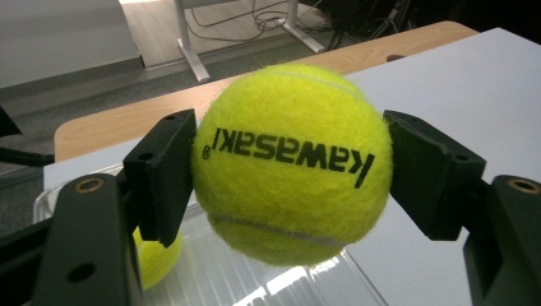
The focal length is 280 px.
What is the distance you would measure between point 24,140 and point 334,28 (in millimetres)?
1943

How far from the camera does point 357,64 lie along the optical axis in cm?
49.0

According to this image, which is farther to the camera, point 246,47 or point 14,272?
point 246,47

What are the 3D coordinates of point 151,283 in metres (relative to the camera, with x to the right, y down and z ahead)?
(-0.079, 0.086, 0.182)

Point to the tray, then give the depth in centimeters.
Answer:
(255, 281), 21.5 centimeters

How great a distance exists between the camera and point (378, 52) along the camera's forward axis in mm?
520

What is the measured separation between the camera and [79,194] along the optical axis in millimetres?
69

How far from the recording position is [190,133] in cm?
10.3

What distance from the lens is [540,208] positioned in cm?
6.3

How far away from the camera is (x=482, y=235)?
0.071 meters

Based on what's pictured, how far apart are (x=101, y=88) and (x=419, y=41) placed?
1535 millimetres

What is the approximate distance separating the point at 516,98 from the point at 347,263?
1.253 feet

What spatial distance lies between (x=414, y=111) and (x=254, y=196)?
0.354 meters

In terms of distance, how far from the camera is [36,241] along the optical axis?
0.067 metres

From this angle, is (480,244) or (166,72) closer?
(480,244)

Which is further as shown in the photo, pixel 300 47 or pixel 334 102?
pixel 300 47

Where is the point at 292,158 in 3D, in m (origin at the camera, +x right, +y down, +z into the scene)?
(0.007, 0.002, 0.081)

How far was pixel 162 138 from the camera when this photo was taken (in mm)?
88

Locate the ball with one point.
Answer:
(291, 162)
